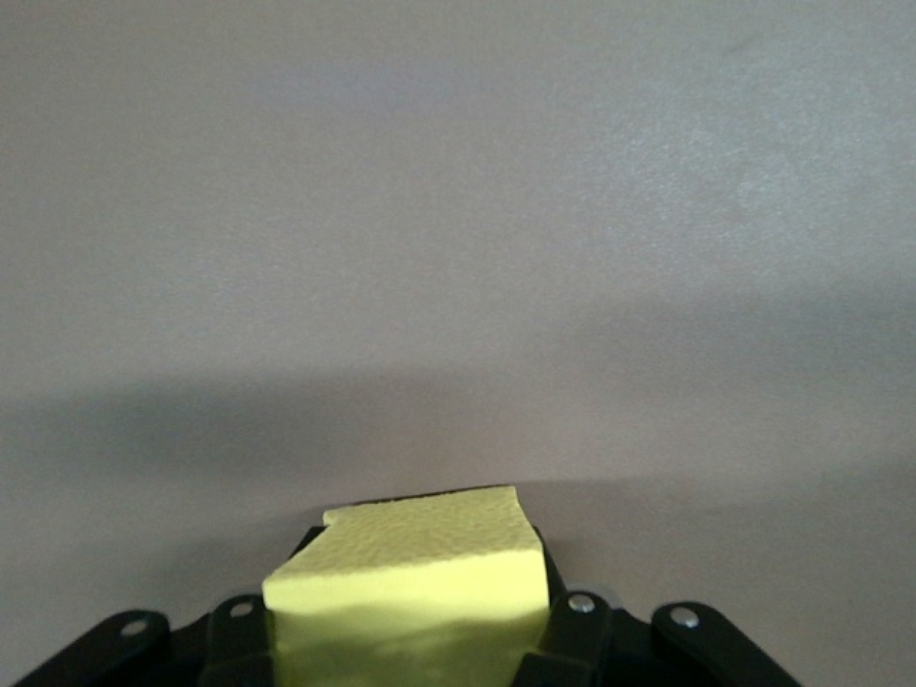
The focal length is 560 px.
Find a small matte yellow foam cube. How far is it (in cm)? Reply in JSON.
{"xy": [421, 590], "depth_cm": 11.4}
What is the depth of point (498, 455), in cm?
17.2
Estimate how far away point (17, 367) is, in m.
0.181
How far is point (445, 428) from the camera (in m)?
0.172
